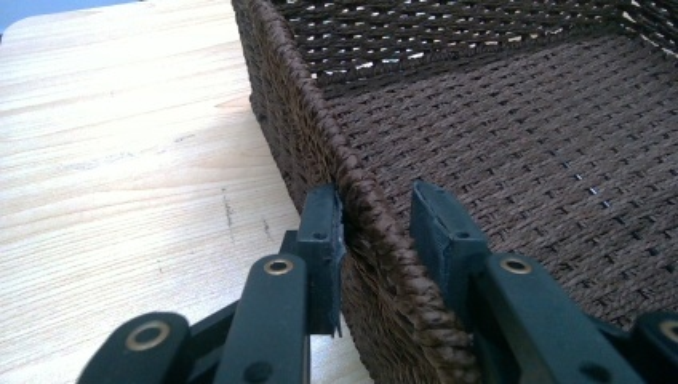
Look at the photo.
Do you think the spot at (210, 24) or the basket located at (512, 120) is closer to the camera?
basket located at (512, 120)
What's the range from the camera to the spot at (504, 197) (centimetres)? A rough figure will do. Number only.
21
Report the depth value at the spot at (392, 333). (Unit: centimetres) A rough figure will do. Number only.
9
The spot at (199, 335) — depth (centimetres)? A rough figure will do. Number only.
6
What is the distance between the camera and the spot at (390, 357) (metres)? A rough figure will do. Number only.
0.10
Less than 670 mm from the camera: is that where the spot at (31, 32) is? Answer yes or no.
Yes.
